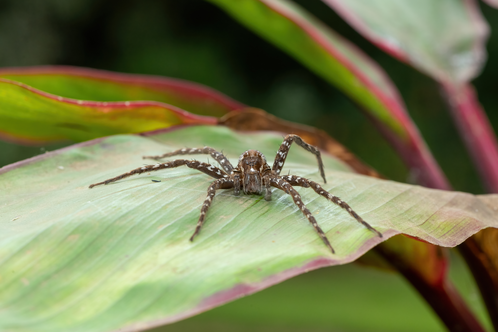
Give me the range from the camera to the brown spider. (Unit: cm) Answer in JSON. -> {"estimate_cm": 10.7}
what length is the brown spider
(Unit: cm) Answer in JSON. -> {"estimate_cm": 5.5}
